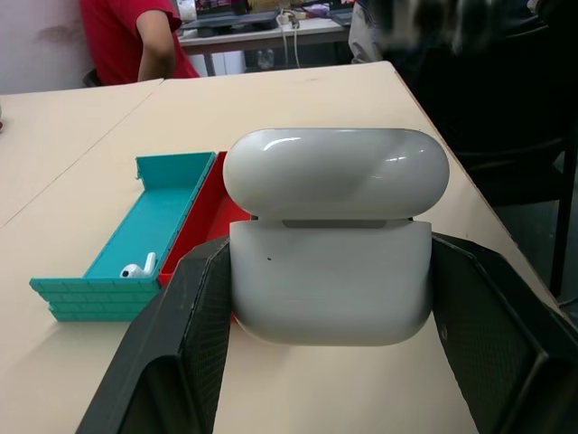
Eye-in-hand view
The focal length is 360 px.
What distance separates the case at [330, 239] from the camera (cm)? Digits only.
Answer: 8
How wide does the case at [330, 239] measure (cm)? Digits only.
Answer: 5
